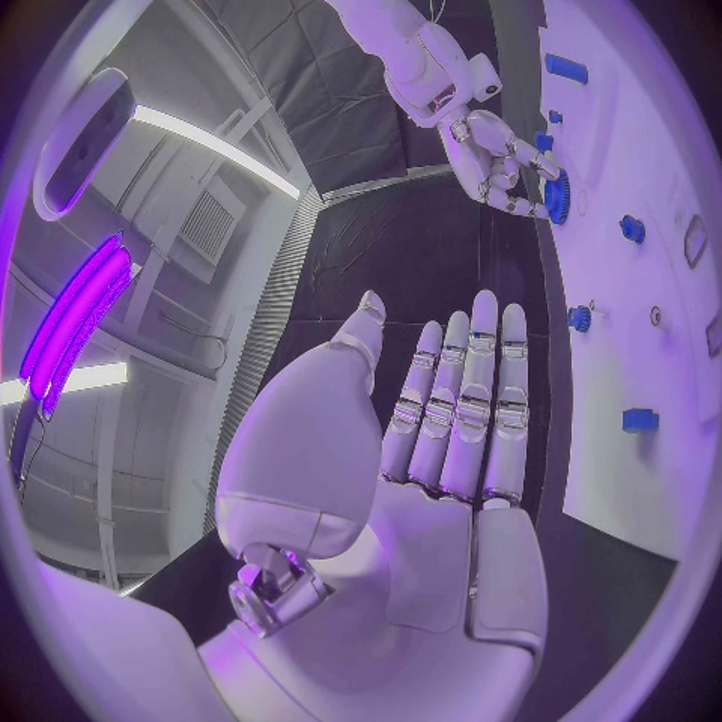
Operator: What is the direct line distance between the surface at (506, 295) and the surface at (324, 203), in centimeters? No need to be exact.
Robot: approximately 145 cm
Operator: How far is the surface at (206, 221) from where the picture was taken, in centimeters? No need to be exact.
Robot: approximately 149 cm
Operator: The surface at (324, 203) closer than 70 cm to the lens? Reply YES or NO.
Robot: NO
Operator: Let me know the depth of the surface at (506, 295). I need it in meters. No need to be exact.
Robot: approximately 0.60 m
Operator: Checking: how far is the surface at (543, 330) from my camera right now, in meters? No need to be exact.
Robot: approximately 0.50 m
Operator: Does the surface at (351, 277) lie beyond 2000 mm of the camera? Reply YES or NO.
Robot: NO
